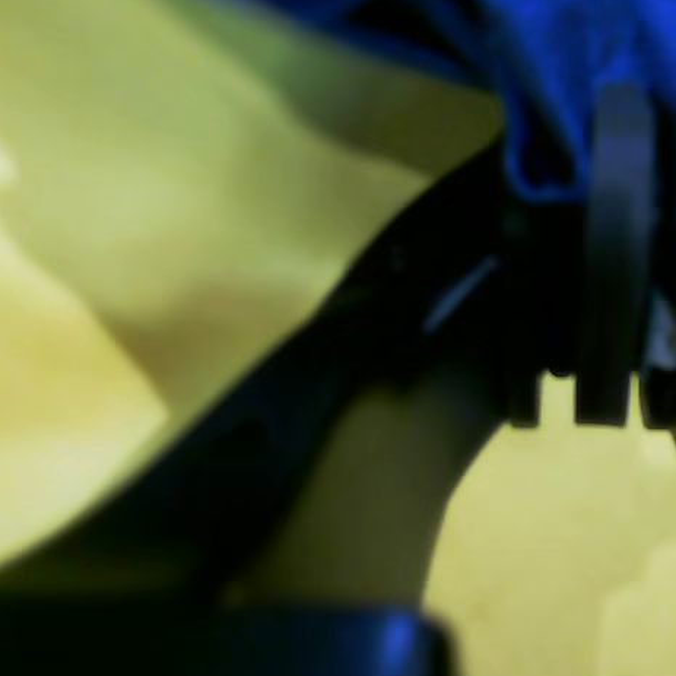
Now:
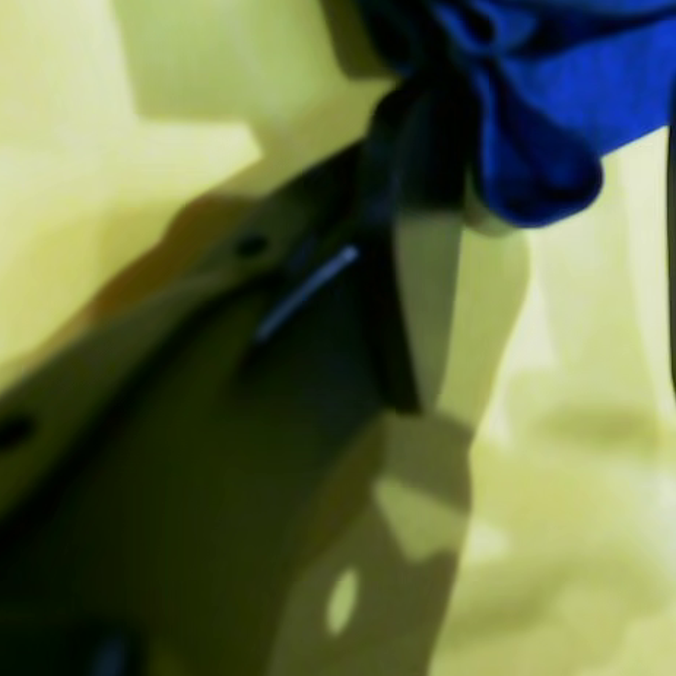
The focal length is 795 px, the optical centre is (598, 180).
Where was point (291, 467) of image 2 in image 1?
on the gripper
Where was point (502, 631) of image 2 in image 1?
hidden
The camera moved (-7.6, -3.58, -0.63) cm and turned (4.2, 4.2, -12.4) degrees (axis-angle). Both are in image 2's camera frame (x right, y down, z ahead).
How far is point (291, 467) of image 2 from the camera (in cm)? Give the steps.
Match in image 1: it moves with the camera, so can't triangulate
Depth ≈ 8.0 cm
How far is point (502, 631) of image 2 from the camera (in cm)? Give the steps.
Match in image 1: hidden, so can't triangulate
Depth ≈ 14.0 cm
